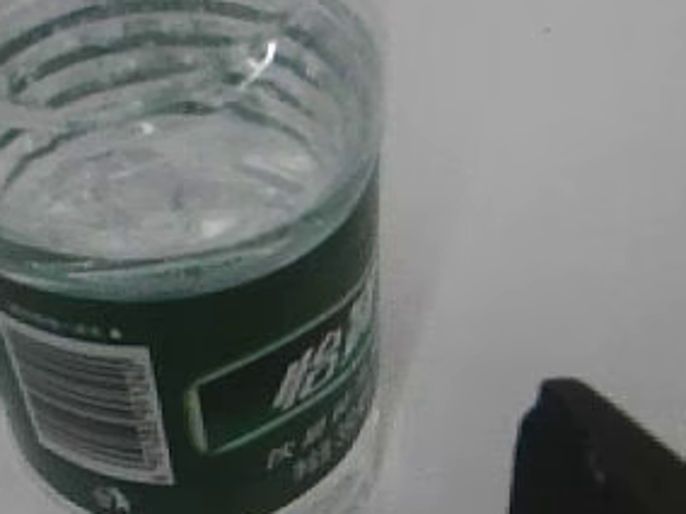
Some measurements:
(1) Next, the distance between the surface at (411, 322) and the surface at (455, 160).
Solution: 1.8 inches.
(2) Where along the depth axis is the surface at (411, 322), counting from the camera?
Solution: 8.7 inches.
(3) Depth of the surface at (382, 56) from the viewer?
Solution: 10.7 inches.
(4) Is the surface at (455, 160) less than 5 inches from the camera?
Solution: No.
(5) Let me know the depth of the surface at (506, 495).
Solution: 7.8 inches.
(6) Give me the depth of the surface at (242, 469).
Solution: 6.0 inches.
(7) Find the distance between the surface at (653, 411) and the camera.
Solution: 8.3 inches.
